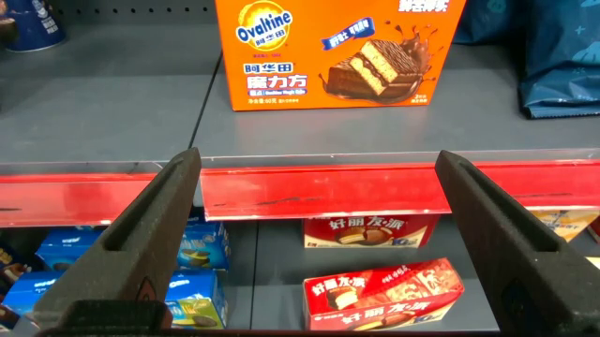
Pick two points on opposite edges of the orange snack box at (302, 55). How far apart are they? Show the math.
Actual size ≈ 18.5 cm
Edge pixels: (223, 55), (446, 55)
Size in pixels = 446 − 223 = 223 px
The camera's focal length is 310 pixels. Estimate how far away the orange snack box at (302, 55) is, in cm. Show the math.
Distance from the camera = focal length × actual size / size in pixels = 310 × 18.5 / 223 = 25.7 cm
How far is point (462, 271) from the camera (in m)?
0.61
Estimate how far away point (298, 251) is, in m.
0.64
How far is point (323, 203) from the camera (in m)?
0.24
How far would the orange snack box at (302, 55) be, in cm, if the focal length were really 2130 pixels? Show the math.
Distance from the camera = focal length × actual size / size in pixels = 2130 × 18.5 / 223 = 176.7 cm
